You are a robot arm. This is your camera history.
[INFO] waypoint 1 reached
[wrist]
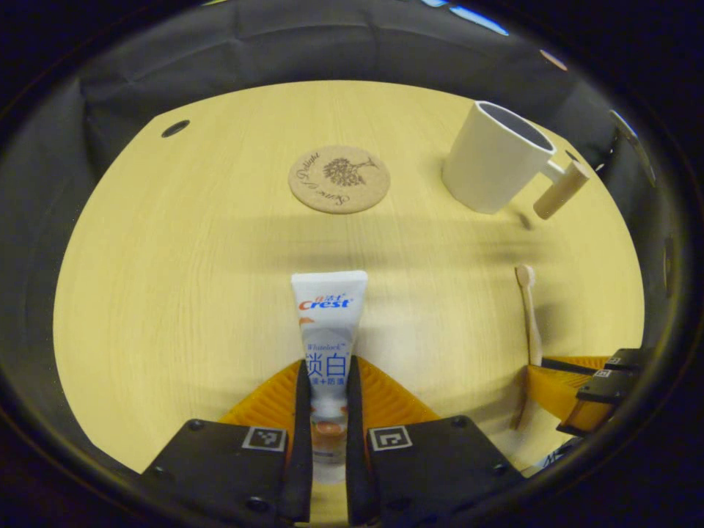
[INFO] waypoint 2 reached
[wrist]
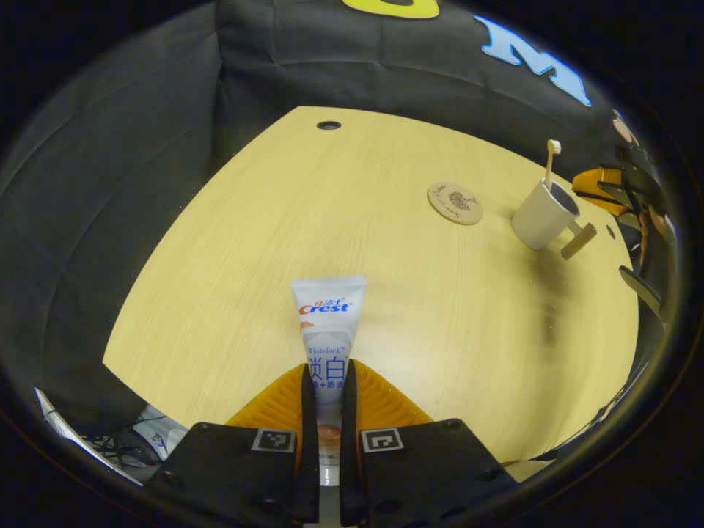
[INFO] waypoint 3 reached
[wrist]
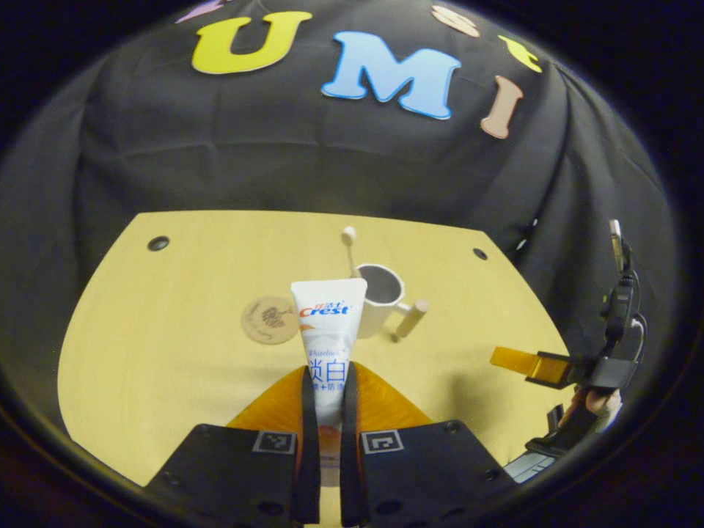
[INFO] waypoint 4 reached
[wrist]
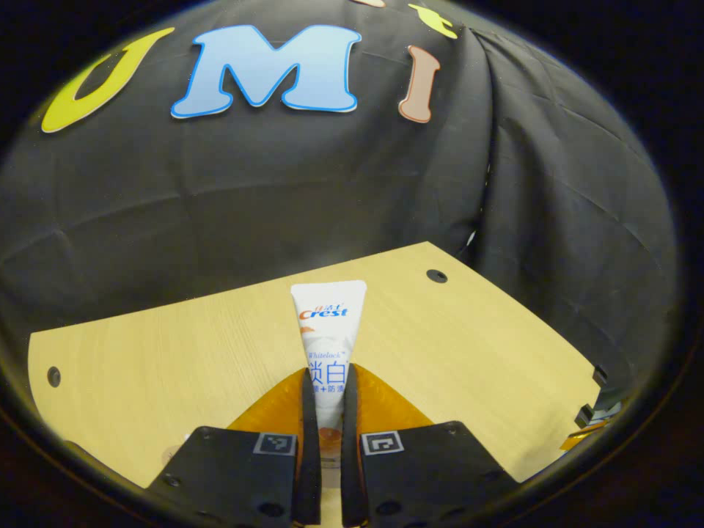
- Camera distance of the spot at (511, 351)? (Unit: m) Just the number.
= 0.350
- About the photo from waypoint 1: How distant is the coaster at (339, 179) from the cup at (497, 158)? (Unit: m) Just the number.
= 0.147
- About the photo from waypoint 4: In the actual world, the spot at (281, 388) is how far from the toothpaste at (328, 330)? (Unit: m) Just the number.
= 0.044
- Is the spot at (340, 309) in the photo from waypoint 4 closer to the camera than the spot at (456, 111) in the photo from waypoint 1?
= Yep
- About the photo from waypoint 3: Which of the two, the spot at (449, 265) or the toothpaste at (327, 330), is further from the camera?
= spot at (449, 265)
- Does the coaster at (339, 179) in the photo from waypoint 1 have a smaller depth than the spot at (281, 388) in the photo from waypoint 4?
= Nope
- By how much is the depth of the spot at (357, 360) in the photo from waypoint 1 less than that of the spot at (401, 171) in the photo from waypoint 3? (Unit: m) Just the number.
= 0.477
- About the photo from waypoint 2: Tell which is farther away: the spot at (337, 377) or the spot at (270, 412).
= spot at (337, 377)
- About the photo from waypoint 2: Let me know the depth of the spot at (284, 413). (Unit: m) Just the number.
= 0.078
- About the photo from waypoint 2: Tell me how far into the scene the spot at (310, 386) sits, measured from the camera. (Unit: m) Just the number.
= 0.103
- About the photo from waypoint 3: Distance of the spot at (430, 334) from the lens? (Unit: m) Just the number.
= 0.362
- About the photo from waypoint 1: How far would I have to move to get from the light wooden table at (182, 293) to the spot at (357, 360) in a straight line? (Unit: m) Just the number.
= 0.156
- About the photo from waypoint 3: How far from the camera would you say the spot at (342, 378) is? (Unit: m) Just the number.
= 0.112
